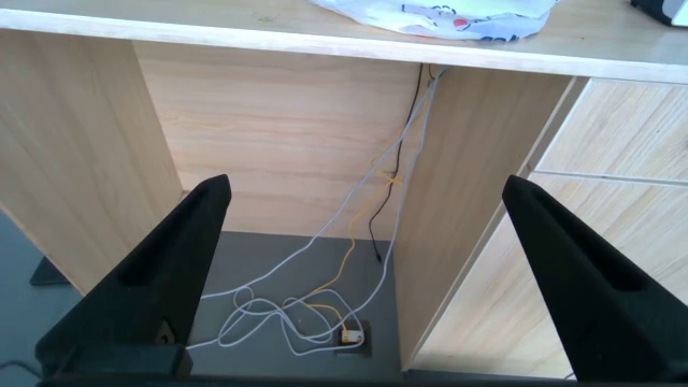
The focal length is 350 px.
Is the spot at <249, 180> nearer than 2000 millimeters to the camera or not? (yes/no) Yes
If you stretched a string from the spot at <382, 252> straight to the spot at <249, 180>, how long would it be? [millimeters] It's about 564 millimeters.
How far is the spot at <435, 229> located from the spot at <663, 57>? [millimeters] About 530 millimeters apart.
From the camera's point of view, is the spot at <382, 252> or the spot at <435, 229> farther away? The spot at <382, 252>, it's more distant.
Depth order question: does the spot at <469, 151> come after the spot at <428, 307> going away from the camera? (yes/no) No
